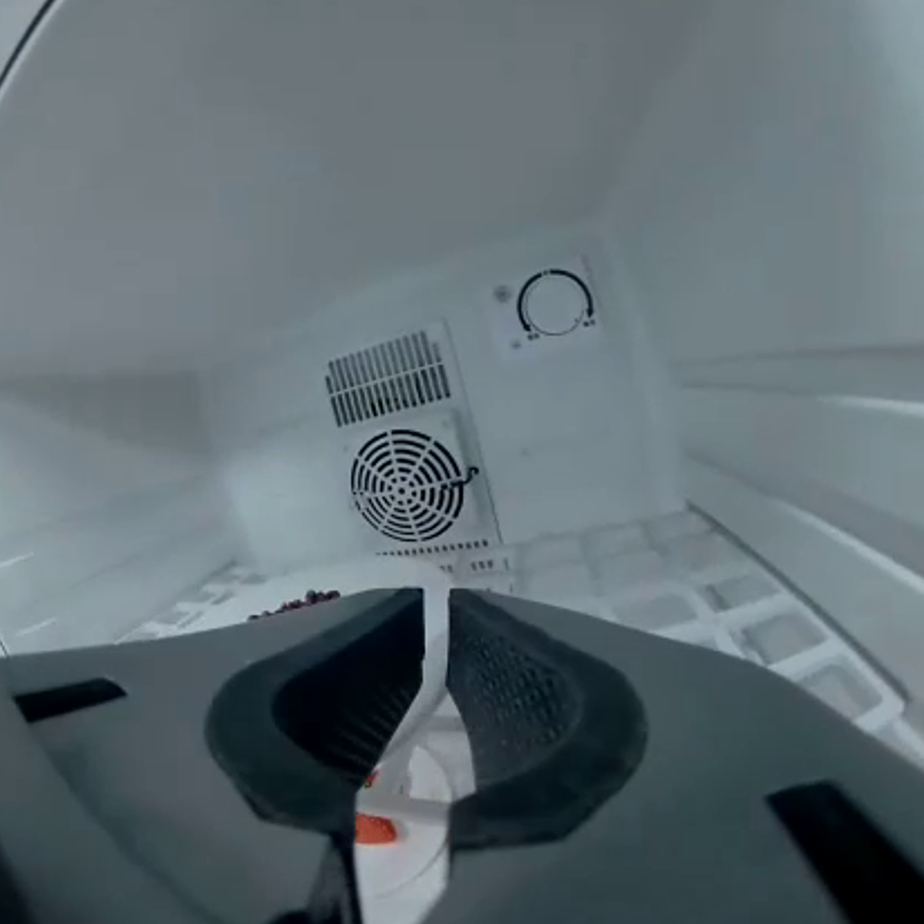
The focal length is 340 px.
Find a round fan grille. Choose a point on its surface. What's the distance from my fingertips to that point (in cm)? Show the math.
Where the fingertips would meet: pixel (410, 585), depth ~ 10.7 cm
Round fan grille: pixel (410, 484), depth ~ 22.1 cm
Forward = object depth - fingertip depth = 22.1 - 10.7 = 11.4 cm
Right of the fingertips ~ -0.7 cm
Down from the fingertips ~ -1.5 cm
Straight-line distance = sqrt(forward**2 + right**2 + down**2) = sqrt(11.4**2 + (-0.7)**2 + (-1.5)**2) = 11.5 cm
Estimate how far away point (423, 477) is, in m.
0.22
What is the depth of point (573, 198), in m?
0.14
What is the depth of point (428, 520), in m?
0.22
